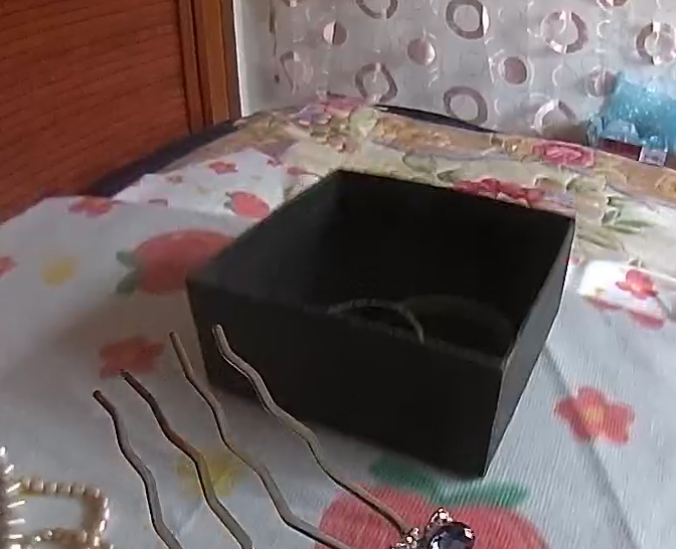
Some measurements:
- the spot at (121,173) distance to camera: 115.4cm
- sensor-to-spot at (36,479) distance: 21.9cm
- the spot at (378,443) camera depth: 23.0cm
